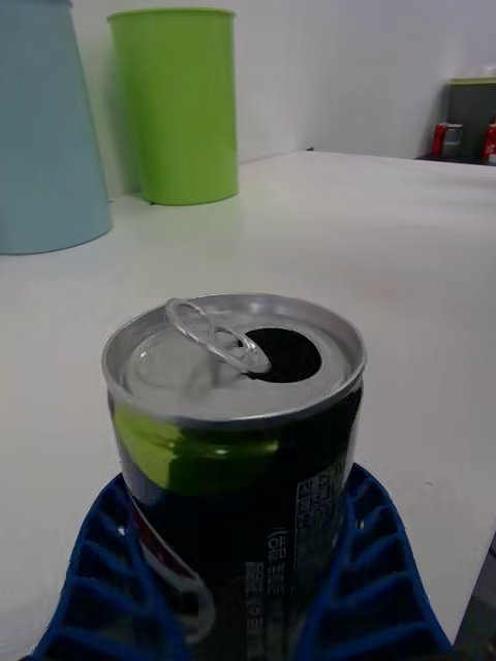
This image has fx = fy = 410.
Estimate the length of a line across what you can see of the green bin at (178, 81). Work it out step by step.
Real span ≈ 13.9 cm
Edge pixels: (130, 107), (234, 104)
Span in pixels = √((234 − 130)² + (107 − 104)²) = 104 px
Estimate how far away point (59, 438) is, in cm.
20.5
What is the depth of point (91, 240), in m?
0.47
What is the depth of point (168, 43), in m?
0.47
